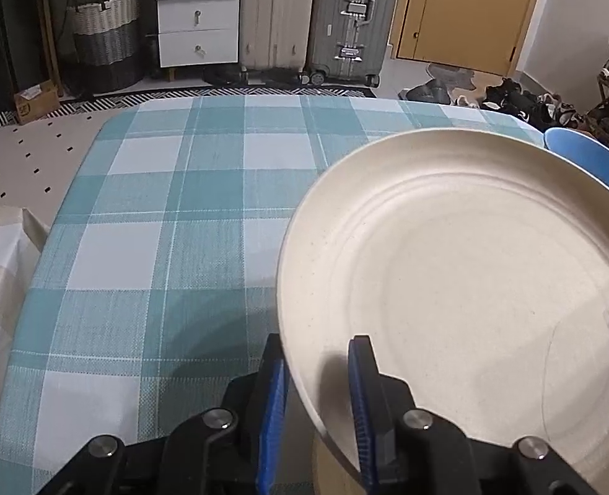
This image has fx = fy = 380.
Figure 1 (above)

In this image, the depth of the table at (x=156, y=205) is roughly 15.7 inches.
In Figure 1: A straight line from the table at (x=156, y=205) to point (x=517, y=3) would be 115.7 inches long.
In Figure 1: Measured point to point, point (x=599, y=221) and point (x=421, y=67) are 103.3 inches apart.
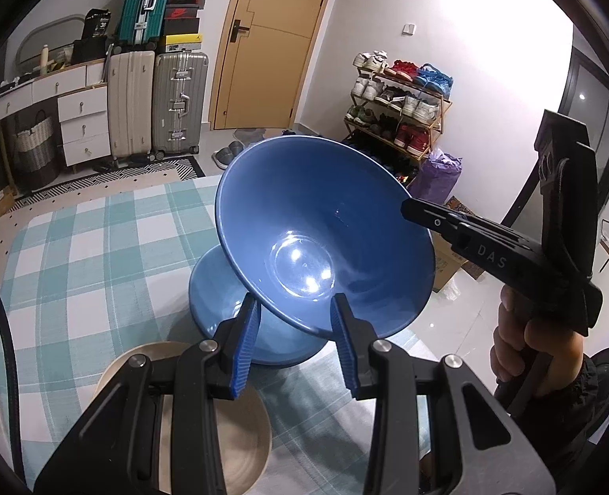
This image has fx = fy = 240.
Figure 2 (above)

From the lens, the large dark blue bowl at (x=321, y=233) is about 8.8 inches away.
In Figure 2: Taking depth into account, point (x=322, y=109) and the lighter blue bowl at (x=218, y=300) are 109.5 inches apart.
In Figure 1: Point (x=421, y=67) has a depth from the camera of 94.2 inches.
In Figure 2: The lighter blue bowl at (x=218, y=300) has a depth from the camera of 14.2 inches.
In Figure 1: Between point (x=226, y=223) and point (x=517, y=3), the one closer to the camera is point (x=226, y=223).
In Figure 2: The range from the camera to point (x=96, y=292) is 13.3 inches.
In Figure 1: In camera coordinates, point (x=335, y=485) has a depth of 8.3 inches.
